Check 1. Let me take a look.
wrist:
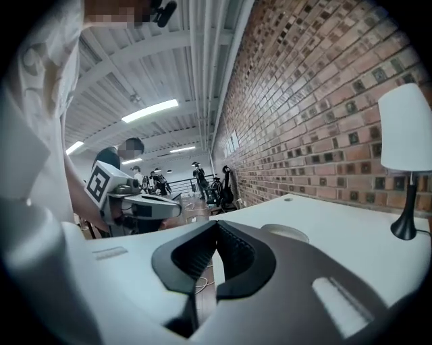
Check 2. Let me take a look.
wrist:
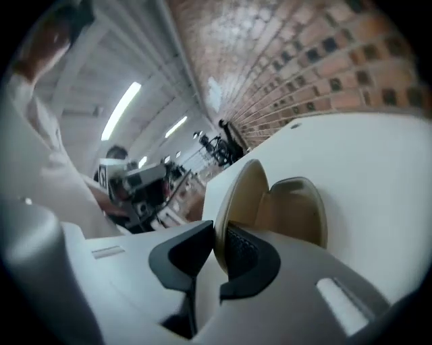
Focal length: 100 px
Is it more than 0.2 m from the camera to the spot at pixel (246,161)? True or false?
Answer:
true
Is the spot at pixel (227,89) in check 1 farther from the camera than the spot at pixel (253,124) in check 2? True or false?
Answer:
true
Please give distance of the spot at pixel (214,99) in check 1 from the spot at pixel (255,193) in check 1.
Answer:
about 2.4 m
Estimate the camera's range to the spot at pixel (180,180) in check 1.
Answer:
about 4.4 m
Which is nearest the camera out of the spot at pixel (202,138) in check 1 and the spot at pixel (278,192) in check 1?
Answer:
the spot at pixel (278,192) in check 1
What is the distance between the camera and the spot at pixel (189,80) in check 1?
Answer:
about 1.7 m
